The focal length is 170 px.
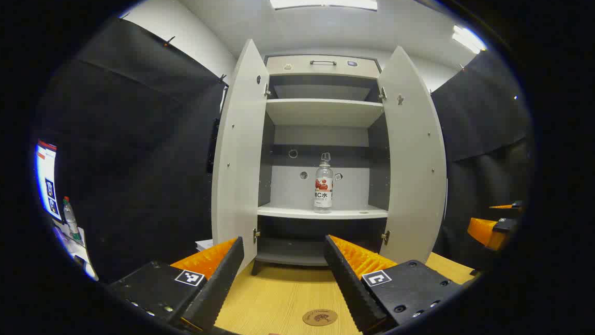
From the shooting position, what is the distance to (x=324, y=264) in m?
0.48

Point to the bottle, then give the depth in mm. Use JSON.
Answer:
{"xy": [323, 184], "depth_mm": 533}

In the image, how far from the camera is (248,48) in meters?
0.33

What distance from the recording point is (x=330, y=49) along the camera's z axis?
183.4 cm

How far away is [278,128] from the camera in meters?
0.80

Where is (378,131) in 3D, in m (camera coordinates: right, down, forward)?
(0.339, -0.169, 0.622)

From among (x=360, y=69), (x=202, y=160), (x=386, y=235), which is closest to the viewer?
(x=386, y=235)

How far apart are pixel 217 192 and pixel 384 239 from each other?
20.90 inches

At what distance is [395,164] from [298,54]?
656 millimetres

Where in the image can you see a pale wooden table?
(276,297)

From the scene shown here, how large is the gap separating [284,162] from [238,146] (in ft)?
1.46

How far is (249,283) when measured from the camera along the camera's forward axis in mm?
441

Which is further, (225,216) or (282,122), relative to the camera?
(282,122)

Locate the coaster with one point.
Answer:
(320, 317)

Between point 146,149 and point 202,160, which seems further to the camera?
point 202,160

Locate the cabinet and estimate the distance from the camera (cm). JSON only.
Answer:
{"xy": [323, 112], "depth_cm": 63.9}

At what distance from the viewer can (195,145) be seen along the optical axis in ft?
3.19

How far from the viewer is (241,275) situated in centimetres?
49.5

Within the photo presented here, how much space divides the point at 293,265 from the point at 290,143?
0.66 m

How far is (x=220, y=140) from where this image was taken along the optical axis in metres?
0.27

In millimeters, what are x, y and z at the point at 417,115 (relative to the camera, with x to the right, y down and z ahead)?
(306, -146, 320)
